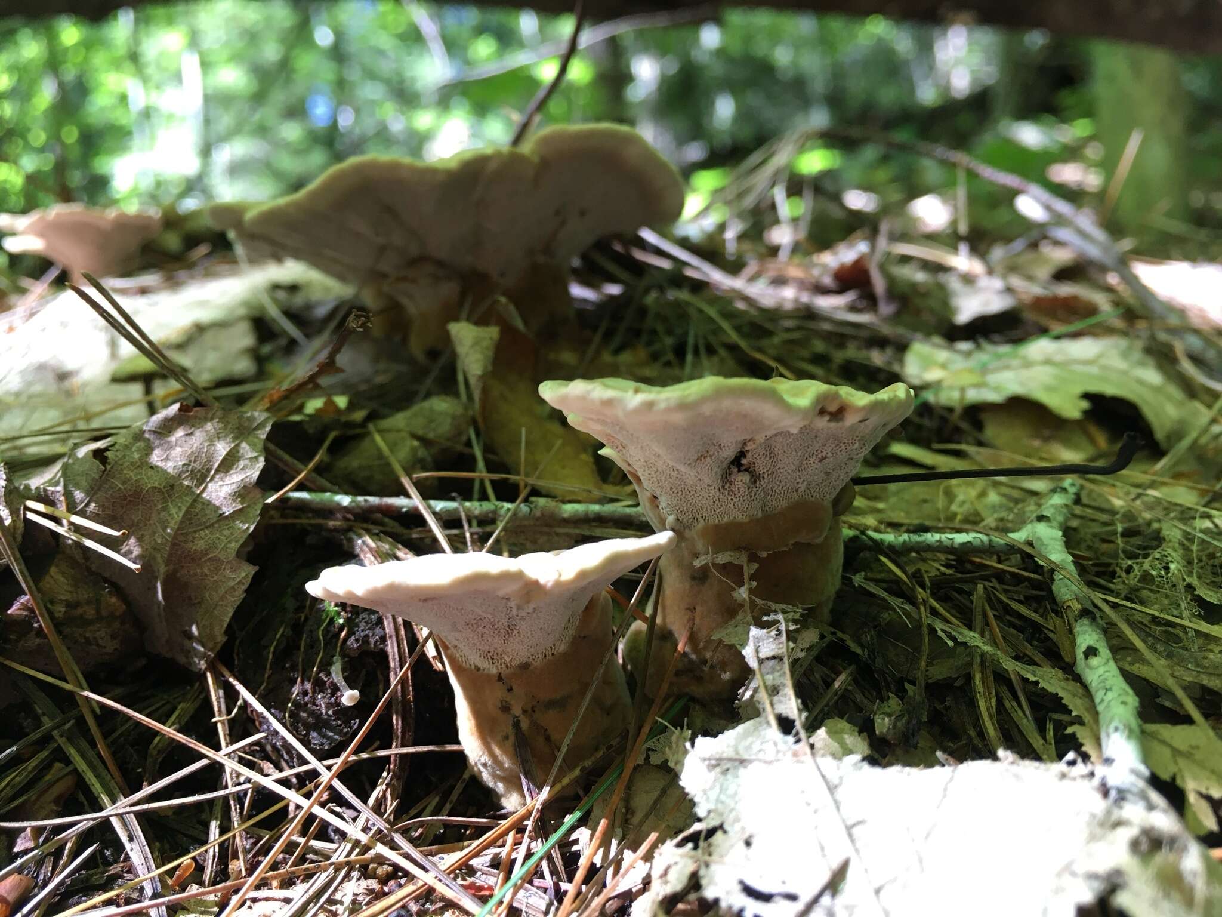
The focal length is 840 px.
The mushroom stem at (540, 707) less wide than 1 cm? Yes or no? No.
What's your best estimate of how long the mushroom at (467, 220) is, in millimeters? 88 mm.
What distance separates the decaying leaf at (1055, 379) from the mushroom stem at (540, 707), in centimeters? 13.1 cm.
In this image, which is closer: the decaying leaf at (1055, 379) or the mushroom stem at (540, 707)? The mushroom stem.
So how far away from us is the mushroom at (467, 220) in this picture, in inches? 6.6 in.
